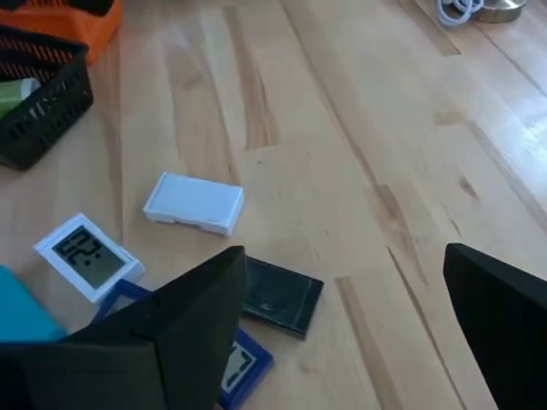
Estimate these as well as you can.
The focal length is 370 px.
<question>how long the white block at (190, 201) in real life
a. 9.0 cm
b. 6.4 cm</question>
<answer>b.</answer>
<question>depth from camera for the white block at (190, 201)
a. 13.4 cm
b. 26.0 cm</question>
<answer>b.</answer>
